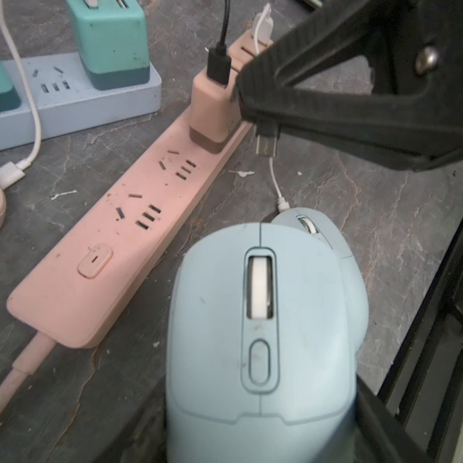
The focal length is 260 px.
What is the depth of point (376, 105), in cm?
8.7
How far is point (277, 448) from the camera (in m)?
0.065
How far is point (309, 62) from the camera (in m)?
0.100
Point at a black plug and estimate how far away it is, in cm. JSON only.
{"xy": [218, 60], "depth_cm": 14.8}
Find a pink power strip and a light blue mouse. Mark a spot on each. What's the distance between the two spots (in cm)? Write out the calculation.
Pink power strip: at (74, 293), depth ~ 13.4 cm
Light blue mouse: at (270, 315), depth ~ 7.5 cm
Gap in the image plane ~ 9.8 cm
Depth gap = 13.4 - 7.5 = 5.9 cm
Distance = sqrt(gap in the image plane**2 + depth gap**2) = sqrt(9.8**2 + 5.9**2) = 11.4 cm
